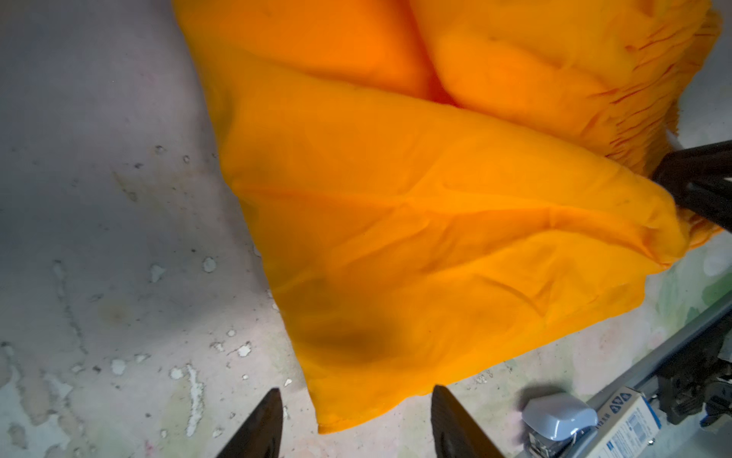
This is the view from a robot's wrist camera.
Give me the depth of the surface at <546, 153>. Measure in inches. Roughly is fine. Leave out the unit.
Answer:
5
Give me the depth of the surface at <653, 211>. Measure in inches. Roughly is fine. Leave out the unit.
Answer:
5
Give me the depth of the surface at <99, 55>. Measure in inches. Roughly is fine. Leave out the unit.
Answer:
4
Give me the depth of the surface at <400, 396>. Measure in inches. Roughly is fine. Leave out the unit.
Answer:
5
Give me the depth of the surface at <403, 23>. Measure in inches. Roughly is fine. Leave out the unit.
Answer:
4
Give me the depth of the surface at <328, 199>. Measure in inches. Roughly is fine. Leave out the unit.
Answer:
4
